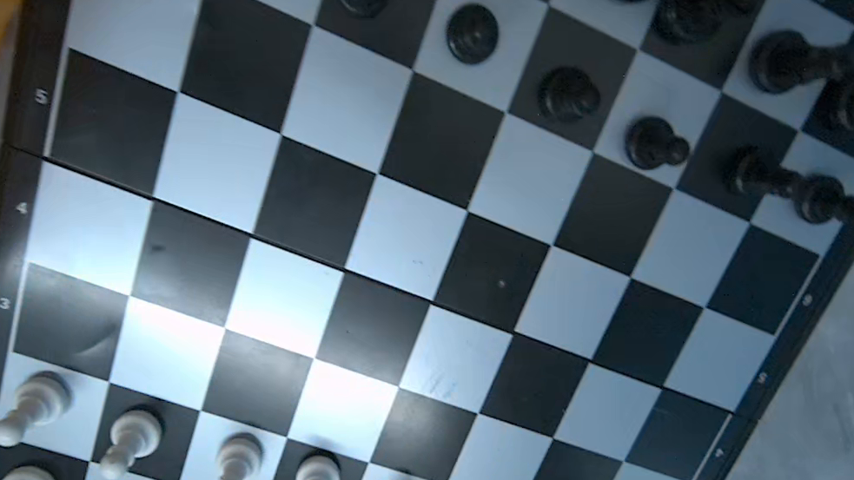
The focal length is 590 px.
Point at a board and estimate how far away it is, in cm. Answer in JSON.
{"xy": [315, 249], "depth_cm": 19.5}
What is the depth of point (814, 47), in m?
0.181
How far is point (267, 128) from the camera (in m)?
0.182
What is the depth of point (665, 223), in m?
0.203
